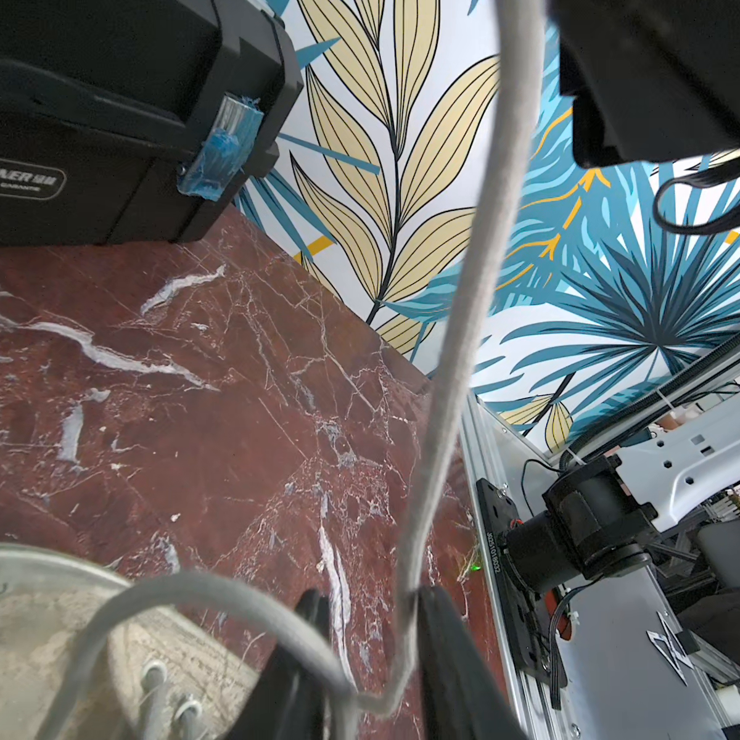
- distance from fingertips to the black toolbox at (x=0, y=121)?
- About 9.6 in straight-line.
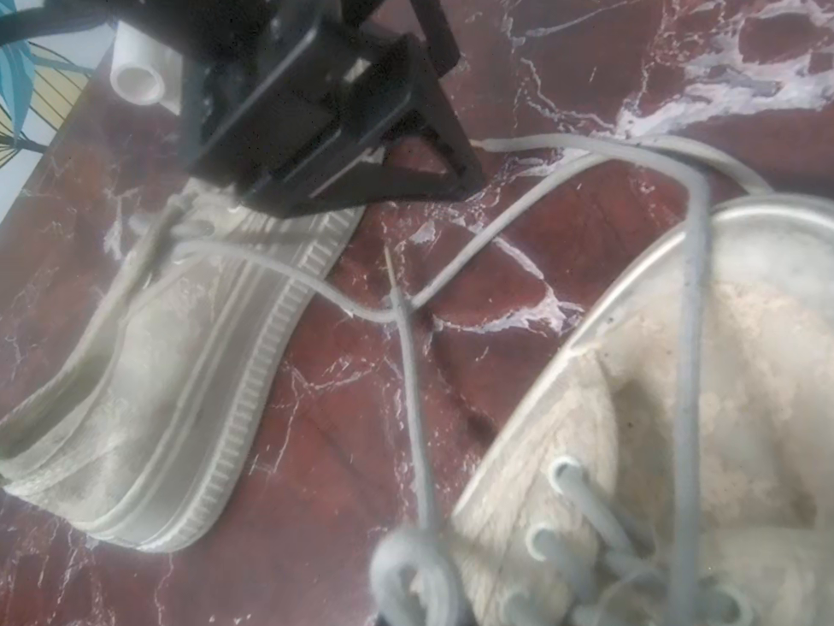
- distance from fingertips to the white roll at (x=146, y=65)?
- About 15.7 in straight-line.
